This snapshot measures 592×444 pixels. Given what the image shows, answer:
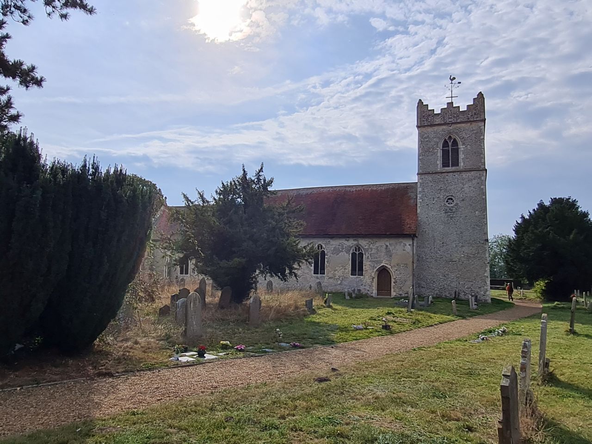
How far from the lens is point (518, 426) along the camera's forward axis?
13.6 ft

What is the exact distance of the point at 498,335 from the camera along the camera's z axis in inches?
468

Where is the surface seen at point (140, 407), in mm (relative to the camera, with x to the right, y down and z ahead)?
(-1988, 2373, 5375)

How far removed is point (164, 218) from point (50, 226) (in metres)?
27.1

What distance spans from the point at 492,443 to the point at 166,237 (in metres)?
12.9

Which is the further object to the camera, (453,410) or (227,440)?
(453,410)

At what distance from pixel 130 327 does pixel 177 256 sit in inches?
316

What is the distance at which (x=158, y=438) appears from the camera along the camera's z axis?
4.31 metres

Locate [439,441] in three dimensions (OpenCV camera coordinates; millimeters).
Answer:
(1489, 2282, 4363)

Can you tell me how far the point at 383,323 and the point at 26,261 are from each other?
33.1 feet

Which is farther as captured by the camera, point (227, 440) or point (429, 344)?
point (429, 344)

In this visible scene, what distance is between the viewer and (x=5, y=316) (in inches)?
258

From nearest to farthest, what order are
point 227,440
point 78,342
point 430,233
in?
point 227,440, point 78,342, point 430,233

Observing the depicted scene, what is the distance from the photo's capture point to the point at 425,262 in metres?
25.0

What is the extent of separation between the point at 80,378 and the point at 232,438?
3673 millimetres

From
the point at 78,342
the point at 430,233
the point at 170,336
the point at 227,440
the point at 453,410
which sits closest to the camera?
the point at 227,440

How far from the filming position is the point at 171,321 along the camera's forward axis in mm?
11773

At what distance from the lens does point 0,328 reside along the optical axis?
21.6ft

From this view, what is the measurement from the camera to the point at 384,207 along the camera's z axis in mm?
26906

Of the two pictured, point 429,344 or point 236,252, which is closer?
point 429,344

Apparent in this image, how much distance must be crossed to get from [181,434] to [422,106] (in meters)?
25.6

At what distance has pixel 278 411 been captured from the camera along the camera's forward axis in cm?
514

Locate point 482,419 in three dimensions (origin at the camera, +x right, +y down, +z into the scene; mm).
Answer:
(2237, 2376, 5043)
